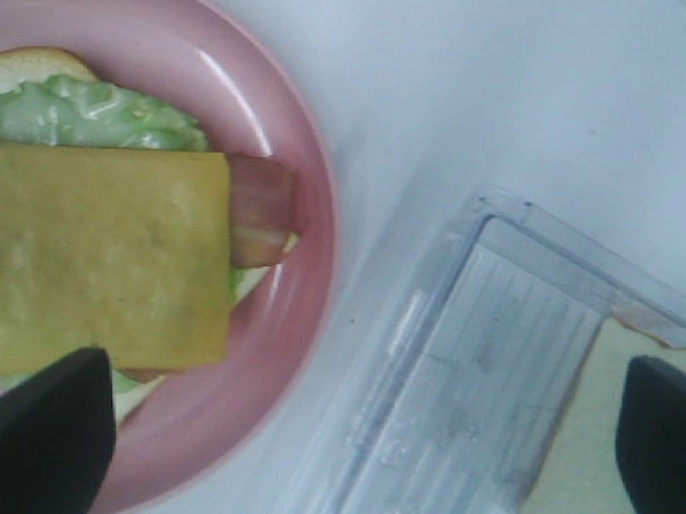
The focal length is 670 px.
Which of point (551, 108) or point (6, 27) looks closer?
point (6, 27)

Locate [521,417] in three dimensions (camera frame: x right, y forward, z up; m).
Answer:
(0.087, 0.330, -0.078)

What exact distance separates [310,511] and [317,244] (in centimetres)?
12.1

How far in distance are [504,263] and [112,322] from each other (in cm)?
17.6

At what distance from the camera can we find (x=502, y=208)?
0.293m

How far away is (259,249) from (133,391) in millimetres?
70

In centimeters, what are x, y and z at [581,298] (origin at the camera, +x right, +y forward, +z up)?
(11.9, 33.4, -2.1)

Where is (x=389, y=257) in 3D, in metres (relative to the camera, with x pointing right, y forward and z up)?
(0.021, 0.308, 0.000)

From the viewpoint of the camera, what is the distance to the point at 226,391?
288 millimetres

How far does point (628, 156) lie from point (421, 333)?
0.139 meters

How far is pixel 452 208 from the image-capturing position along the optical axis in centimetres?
31.4

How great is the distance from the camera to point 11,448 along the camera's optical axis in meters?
0.090

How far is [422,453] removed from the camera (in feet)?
1.045

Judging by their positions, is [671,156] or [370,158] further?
[671,156]

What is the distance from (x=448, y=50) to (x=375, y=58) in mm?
36

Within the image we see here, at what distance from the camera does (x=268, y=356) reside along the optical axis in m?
0.287

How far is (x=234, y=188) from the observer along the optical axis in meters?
0.260

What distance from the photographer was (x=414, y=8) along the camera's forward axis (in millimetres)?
304

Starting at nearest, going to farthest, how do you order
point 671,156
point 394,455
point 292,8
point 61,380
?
1. point 61,380
2. point 292,8
3. point 394,455
4. point 671,156

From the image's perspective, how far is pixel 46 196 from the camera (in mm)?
242

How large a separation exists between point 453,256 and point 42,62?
0.614 ft

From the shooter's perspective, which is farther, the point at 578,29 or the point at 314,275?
the point at 578,29

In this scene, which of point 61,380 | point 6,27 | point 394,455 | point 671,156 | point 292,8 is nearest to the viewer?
point 61,380
